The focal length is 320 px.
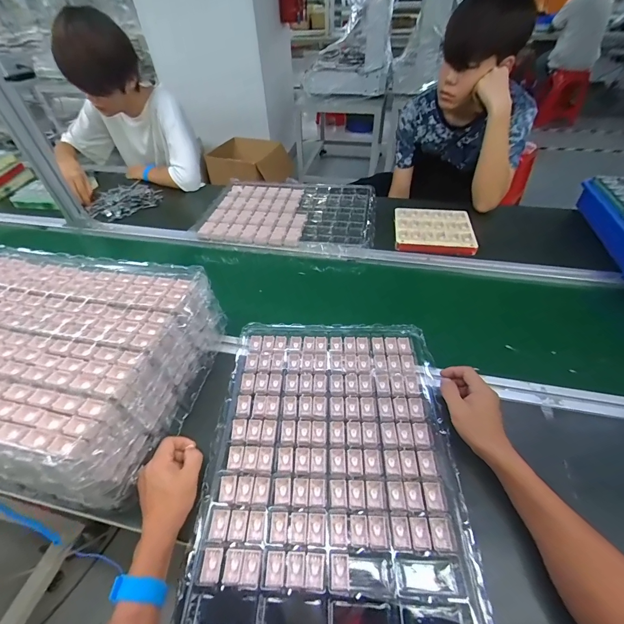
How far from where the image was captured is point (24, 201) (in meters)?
1.069

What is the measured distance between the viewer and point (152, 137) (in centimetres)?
118.2

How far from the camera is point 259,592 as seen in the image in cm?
37.0

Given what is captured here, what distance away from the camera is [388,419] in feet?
1.661

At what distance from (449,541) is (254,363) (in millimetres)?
394

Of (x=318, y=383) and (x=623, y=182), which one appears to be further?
(x=623, y=182)

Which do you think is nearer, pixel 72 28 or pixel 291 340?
pixel 291 340

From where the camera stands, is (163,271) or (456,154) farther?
(456,154)

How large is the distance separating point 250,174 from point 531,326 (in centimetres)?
199.4

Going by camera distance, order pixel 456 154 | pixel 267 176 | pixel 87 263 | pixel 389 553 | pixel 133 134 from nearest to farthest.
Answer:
pixel 389 553
pixel 87 263
pixel 456 154
pixel 133 134
pixel 267 176

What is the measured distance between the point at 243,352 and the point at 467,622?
19.04 inches

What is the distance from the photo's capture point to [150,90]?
44.05 inches

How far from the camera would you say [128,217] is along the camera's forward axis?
101.4cm

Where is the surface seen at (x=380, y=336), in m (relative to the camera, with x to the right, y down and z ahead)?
(0.133, 0.049, 0.615)

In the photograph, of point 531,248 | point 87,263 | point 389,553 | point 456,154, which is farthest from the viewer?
point 456,154

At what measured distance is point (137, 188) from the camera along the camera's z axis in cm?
110.4

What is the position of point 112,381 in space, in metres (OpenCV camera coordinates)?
(-0.274, 0.095, 0.433)

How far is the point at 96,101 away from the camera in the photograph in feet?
3.412

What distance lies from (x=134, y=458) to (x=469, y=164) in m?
1.204

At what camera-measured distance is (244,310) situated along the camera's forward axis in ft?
3.120

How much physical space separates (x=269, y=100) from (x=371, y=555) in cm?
282.3

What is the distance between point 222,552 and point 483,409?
15.96 inches

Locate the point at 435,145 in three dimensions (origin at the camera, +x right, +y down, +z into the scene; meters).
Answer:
(0.439, -0.593, 1.122)
